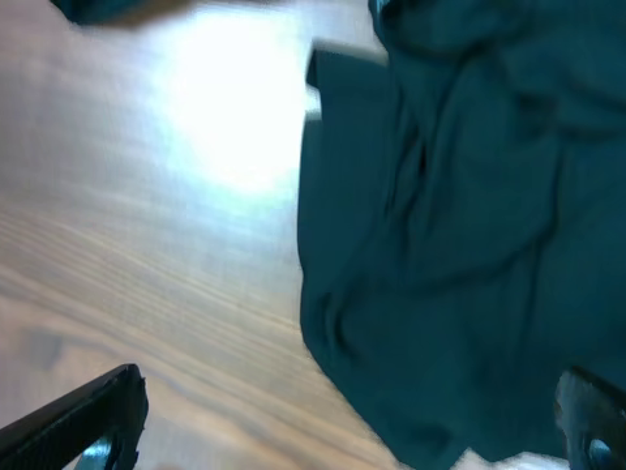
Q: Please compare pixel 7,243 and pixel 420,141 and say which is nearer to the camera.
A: pixel 420,141
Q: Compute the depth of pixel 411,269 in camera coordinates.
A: 332 mm
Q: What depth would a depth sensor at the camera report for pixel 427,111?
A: 332 mm
